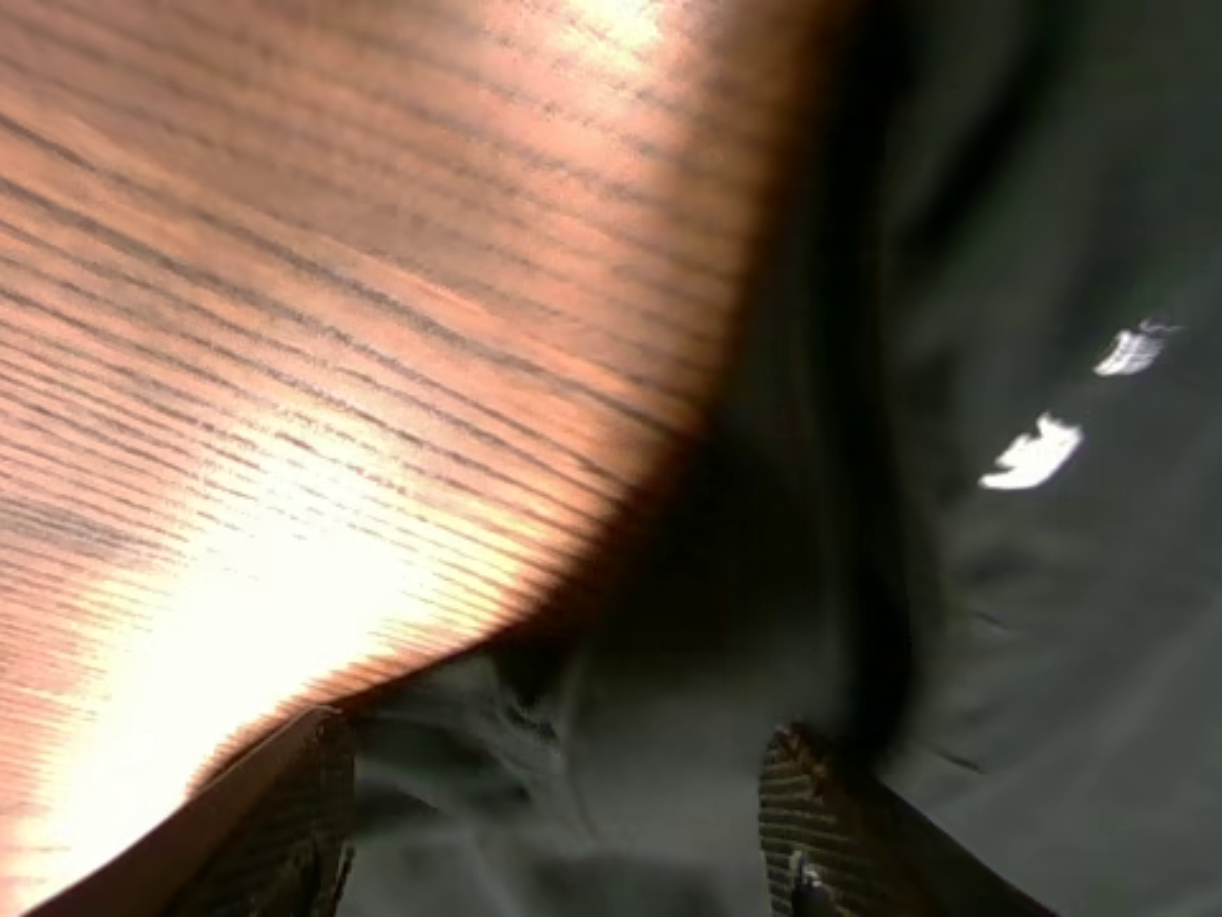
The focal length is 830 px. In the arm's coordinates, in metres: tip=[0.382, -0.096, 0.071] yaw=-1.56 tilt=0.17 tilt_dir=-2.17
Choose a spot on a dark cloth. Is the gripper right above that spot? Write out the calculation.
Dark cloth: at (1088, 189)
Where the gripper would land: (504, 427)
Gap right in the image ≈ 0.099 m
Gap up in the image ≈ 0.046 m
Image right, in the arm's axes = (cos(yaw), sin(yaw)) = (cos(-1.56), sin(-1.56)) = (0.011, -1.000)
Image up, in the arm's axes = (-sin(yaw), cos(yaw)) = (1.000, 0.011)
Move = gap right · image right + gap up · image up = 0.099 · (0.011, -1.000) + 0.046 · (1.000, 0.011) = (0.047, -0.098) m
Goal = tip + move = (0.382, -0.096) + (0.047, -0.098) = (0.429, -0.194) m
Distance to move = √(0.047² + (-0.098)²) = 0.109 m
Lined up (within 0.02 m)? 0.109 ≥ 0.02, so no
